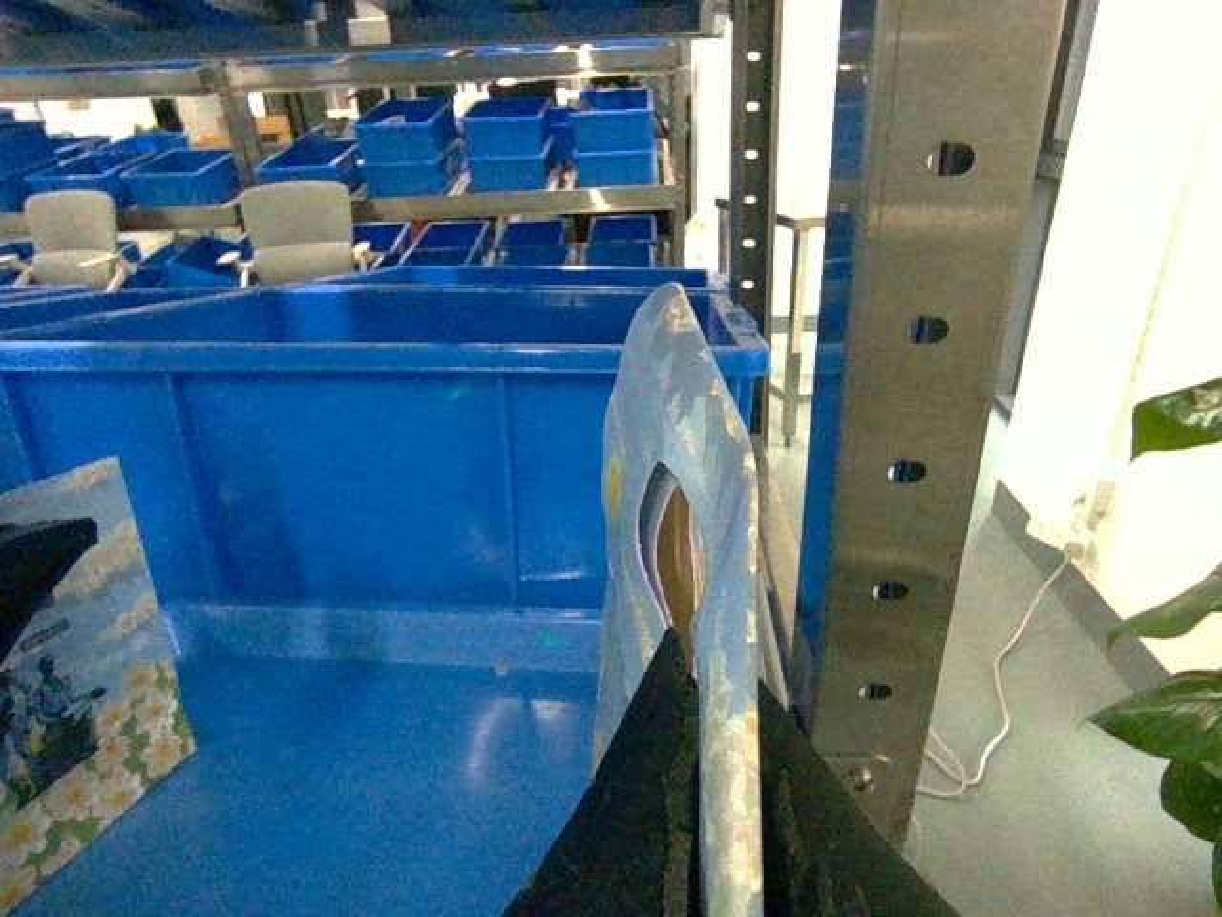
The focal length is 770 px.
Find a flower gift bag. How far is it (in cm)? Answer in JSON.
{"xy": [96, 730], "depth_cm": 33.3}
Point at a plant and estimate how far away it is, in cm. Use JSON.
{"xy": [1173, 419], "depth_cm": 84.1}
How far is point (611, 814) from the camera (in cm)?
6.8
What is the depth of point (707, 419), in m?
0.100
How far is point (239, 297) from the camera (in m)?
0.715
